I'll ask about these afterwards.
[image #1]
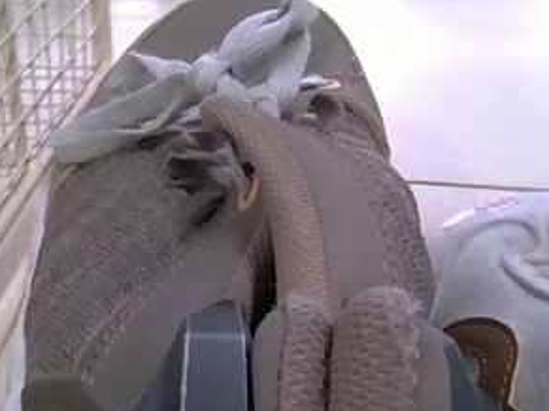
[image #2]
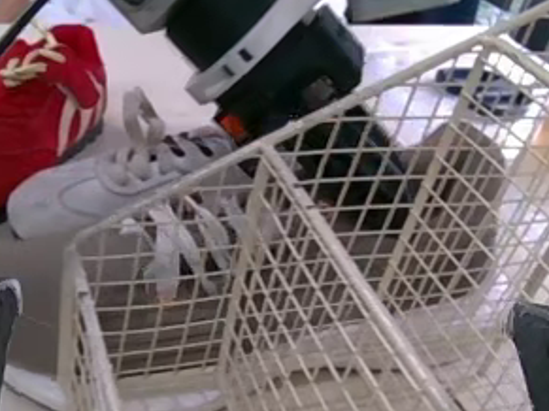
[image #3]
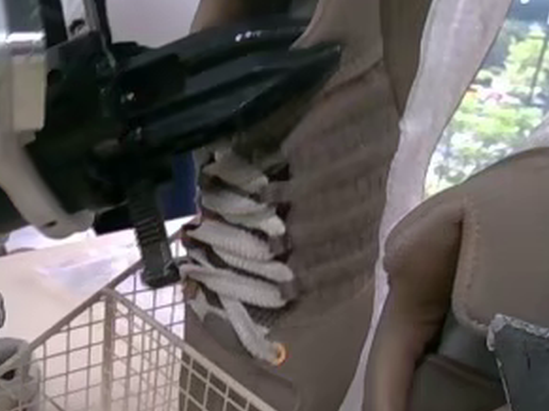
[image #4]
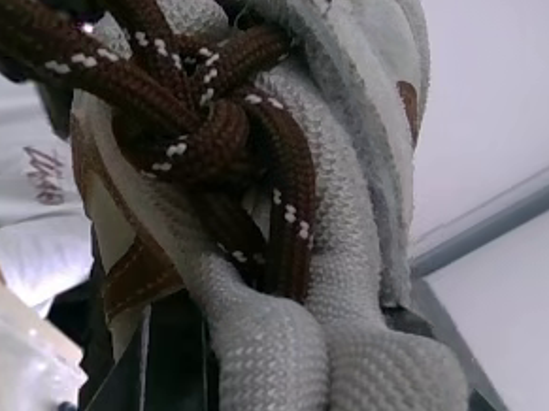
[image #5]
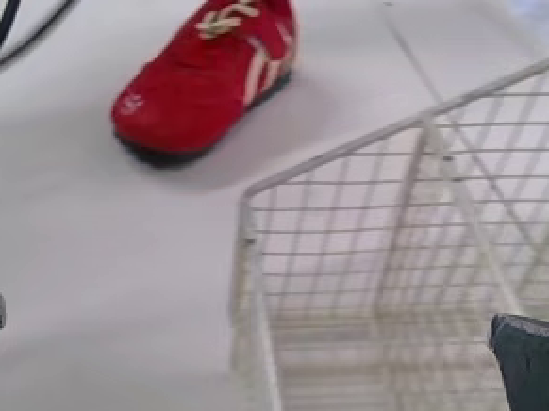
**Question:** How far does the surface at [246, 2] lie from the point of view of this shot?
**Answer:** 478 millimeters

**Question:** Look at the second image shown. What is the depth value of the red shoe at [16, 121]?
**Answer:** 410 millimeters

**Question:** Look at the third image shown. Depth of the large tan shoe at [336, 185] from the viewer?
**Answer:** 254 millimeters

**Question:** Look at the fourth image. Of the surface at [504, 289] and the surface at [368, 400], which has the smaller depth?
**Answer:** the surface at [368, 400]

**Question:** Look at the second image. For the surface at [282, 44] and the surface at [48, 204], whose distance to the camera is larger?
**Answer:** the surface at [48, 204]

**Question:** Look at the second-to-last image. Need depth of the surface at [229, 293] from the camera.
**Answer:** 68 millimeters

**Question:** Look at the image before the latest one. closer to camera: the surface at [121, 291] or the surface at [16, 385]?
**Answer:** the surface at [121, 291]

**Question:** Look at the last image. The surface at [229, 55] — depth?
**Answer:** 470 millimeters

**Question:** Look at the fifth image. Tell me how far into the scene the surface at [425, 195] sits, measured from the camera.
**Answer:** 318 millimeters

